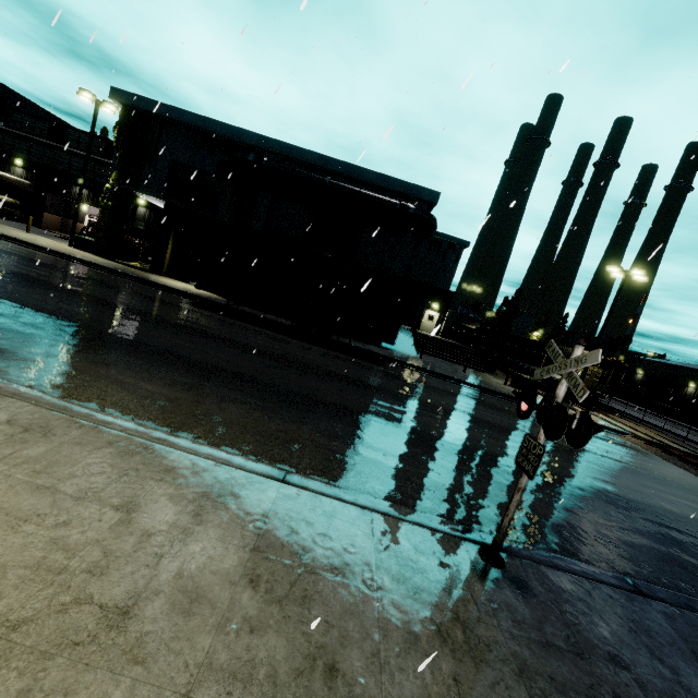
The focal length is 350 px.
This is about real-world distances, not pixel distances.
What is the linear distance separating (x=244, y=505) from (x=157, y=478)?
1027 millimetres

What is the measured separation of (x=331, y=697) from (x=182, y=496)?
7.60 feet

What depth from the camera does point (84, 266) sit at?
1942cm

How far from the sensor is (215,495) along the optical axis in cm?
394

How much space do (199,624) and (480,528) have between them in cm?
446

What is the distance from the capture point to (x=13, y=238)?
1994 centimetres

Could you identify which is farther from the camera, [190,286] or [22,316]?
[190,286]

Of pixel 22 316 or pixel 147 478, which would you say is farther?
pixel 22 316

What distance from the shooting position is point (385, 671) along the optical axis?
8.61 ft

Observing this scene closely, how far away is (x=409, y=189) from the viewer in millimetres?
22328

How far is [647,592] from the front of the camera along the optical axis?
4.70 meters

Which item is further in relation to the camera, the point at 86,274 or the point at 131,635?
the point at 86,274

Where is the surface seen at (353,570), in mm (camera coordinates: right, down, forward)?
(49, 2222, 3494)

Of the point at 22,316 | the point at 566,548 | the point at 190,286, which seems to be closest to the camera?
the point at 566,548

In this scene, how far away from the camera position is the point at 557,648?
3.34 m

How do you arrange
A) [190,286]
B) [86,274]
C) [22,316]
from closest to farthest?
[22,316]
[86,274]
[190,286]

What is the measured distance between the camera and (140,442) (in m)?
4.49

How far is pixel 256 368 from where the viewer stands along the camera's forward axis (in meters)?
10.5

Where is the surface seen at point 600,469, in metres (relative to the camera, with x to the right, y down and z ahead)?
(8.22, 3.94, 11.41)

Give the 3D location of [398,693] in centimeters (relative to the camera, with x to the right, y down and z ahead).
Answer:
(36, 247, 250)

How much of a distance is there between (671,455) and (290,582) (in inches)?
910

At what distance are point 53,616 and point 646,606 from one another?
628 cm

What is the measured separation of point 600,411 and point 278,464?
2853 centimetres
